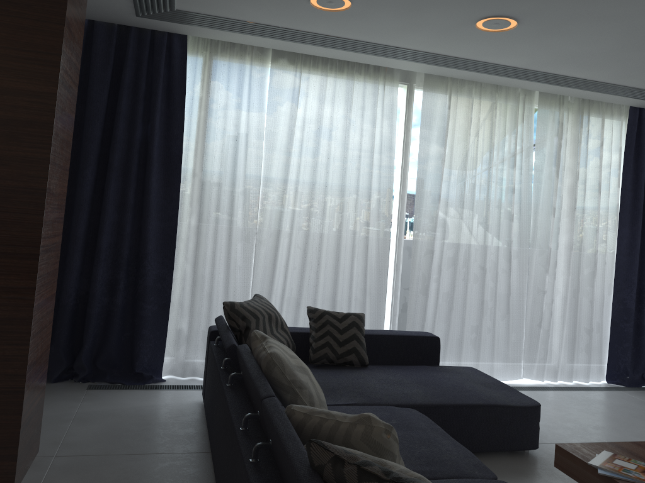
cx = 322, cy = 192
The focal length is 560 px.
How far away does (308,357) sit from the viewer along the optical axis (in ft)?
12.2

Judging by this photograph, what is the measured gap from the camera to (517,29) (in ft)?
11.5

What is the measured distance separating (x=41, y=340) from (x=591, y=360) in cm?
455

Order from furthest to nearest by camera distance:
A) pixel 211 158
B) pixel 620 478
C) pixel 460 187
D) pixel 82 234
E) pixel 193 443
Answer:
1. pixel 460 187
2. pixel 211 158
3. pixel 82 234
4. pixel 193 443
5. pixel 620 478

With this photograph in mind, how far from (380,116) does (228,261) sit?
1706 mm

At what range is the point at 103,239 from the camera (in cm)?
392

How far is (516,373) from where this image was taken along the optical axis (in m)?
4.81

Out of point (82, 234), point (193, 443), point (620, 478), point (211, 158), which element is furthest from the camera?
point (211, 158)

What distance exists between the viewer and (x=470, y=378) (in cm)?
362

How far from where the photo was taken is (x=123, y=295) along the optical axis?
13.1 ft

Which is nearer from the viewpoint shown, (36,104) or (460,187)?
(36,104)

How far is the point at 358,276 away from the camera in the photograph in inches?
179

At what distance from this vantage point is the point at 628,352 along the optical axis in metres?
5.07

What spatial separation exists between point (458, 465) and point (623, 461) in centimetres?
70

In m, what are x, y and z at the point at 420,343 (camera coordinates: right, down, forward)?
(0.69, 1.08, 3.94)

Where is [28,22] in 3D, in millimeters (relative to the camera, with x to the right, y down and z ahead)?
(-1264, -728, 2394)

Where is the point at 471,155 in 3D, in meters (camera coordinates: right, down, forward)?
(1.28, -0.32, 4.79)

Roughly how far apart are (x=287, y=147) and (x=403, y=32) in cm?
126

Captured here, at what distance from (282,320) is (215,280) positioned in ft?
2.96

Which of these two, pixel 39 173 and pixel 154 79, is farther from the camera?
pixel 154 79

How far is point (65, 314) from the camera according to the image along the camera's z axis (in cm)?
384

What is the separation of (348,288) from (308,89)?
163 cm

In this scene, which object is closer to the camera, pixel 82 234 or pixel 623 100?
pixel 82 234
